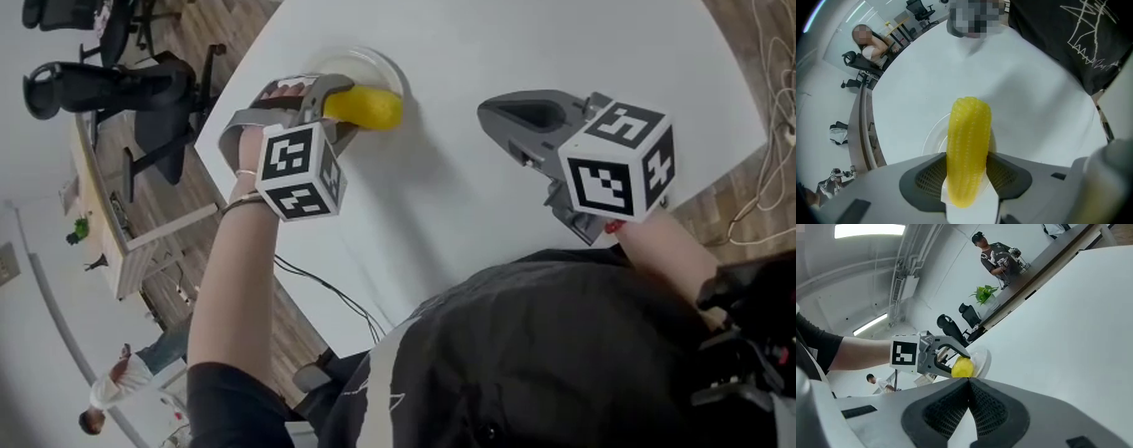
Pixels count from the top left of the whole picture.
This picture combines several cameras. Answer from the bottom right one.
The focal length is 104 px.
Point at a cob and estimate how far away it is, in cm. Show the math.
Location: (962, 367)
Edges: (953, 366), (973, 366)
Size in pixels = 973 − 953 = 20 px
True size ≈ 4.7 cm
Depth = focal length × true size / size in pixels = 104 × 4.7 / 20 = 24.4 cm
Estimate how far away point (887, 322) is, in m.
3.785
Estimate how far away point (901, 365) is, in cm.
20.4
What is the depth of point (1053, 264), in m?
0.445
